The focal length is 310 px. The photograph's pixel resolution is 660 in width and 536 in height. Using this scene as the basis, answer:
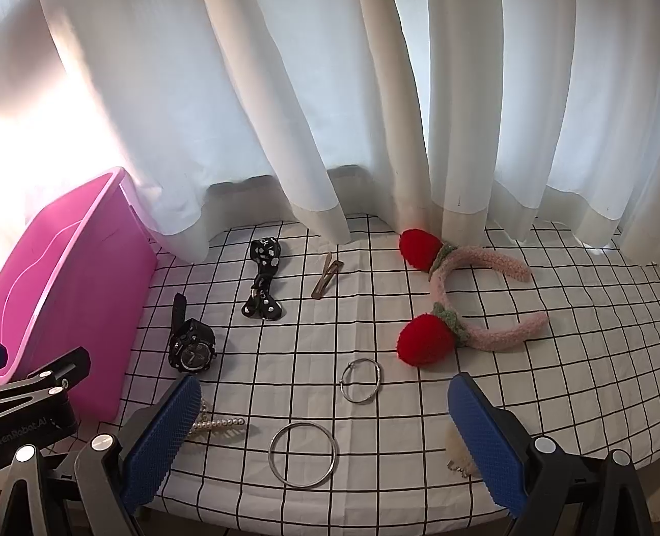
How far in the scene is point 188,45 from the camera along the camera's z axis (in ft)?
0.995

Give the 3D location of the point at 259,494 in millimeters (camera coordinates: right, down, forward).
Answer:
(-72, 230, 254)

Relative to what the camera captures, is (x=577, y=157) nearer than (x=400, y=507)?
No

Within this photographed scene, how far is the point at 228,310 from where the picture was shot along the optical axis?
415mm

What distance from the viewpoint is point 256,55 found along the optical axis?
254 mm

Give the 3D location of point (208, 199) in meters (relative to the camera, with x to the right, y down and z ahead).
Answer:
(-0.197, -0.114, 0.480)

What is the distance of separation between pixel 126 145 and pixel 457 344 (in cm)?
47.3

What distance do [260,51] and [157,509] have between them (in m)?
0.505

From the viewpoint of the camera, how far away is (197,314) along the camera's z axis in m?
0.416

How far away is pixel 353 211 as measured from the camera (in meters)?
0.506

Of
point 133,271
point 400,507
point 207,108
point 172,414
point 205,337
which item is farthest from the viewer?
point 133,271

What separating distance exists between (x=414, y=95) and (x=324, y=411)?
34.3 cm

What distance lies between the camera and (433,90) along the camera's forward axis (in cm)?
28.6

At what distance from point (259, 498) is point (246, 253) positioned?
0.348 m

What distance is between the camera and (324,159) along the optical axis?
1.434ft

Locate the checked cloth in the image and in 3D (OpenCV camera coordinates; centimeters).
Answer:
[551,387], at (26.3, 13.3, 28.2)

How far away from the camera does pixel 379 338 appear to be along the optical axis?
1.179 ft

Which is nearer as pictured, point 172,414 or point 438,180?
point 172,414
